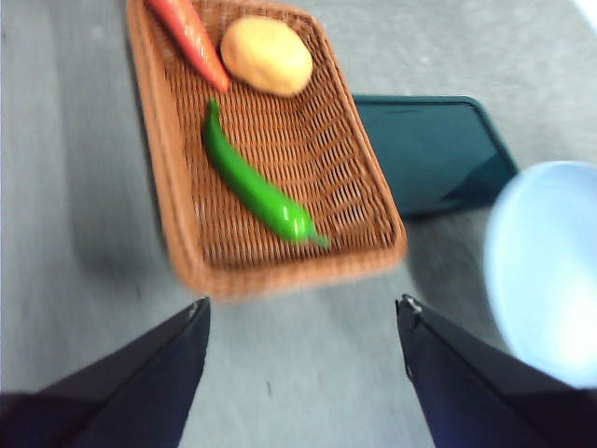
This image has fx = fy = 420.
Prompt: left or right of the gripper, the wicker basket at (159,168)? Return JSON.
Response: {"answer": "left"}

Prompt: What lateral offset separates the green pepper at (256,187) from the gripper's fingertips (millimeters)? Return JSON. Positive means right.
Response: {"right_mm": -41}

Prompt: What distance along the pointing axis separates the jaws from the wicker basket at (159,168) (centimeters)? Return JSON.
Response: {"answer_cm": 19.1}

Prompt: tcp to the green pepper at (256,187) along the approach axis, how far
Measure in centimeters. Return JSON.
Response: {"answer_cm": 23.2}

